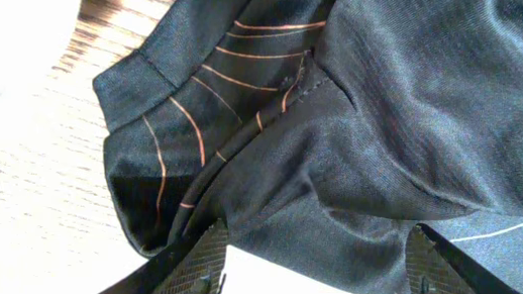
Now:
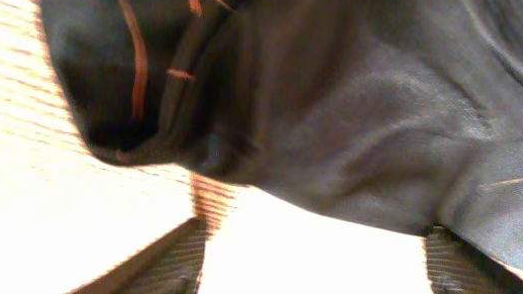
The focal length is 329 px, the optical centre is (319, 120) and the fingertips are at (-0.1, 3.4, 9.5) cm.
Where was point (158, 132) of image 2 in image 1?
[172, 229]
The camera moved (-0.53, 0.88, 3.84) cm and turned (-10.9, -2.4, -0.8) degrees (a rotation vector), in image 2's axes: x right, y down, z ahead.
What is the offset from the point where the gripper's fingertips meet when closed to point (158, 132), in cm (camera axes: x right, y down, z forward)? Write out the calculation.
Match in image 1: (172, 229)
Lens distortion: small
With the camera's turn undone = (172, 229) rotated by (10.9, 2.4, 0.8) degrees = (193, 160)
Parallax in x = 193 - 158 = 35 px
Pixels from centre = 193 - 319 = -126 px
Depth = (focal length * move right - pixels from centre * move ahead) / parallax = (329 * (-0.53) - (-126) * 3.84) / 35 = (-174.37 - (-483.84)) / 35 = 309.47 / 35 = 8.8 cm
Right of the camera = (x - centre x) * depth / focal length = (158 - 319) * 8.8 / 329 = -4.3 cm
Down from the camera = (y - centre y) * depth / focal length = (132 - 120) * 8.8 / 329 = 0.3 cm
From the fingertips = (right, down, depth) - fingertips = (-4.3, 0.3, 8.8) - (-0.1, 3.4, 9.5) = (-4.2, -3.1, -0.7) cm
Between the fingers? no
